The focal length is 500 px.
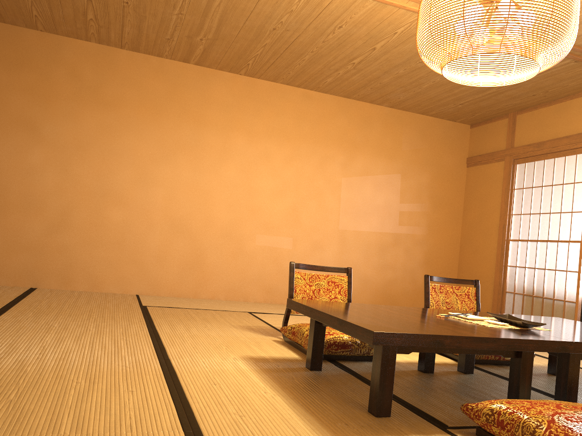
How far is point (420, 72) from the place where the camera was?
4.96 meters

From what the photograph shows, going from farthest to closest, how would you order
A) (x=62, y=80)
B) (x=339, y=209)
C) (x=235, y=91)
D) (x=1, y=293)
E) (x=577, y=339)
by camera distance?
(x=339, y=209), (x=235, y=91), (x=62, y=80), (x=1, y=293), (x=577, y=339)

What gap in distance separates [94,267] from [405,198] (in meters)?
3.70

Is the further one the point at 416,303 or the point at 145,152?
the point at 416,303

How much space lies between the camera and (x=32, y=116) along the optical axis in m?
4.90

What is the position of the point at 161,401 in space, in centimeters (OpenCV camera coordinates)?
(-49, 66, 192)

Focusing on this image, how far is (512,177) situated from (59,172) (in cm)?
492

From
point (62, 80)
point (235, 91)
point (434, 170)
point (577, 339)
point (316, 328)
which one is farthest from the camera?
point (434, 170)

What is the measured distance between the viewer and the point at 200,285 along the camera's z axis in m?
5.43

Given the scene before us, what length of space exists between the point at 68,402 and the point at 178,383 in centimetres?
49

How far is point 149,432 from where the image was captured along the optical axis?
5.28 ft

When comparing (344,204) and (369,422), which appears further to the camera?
(344,204)

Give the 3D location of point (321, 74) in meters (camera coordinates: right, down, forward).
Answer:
(0.32, -1.62, 5.30)

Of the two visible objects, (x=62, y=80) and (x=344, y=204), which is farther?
(x=344, y=204)

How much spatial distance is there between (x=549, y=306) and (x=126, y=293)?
6.75m

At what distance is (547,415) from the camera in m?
1.71

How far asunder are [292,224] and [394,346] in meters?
3.81

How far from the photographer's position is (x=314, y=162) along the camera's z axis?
588cm

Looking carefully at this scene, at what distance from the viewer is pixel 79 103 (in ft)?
16.5

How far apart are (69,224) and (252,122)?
2.20 meters

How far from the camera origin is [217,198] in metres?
5.50

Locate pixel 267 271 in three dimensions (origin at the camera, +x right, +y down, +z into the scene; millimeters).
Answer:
(-266, 492, 5680)

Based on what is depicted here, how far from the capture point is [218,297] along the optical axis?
549cm
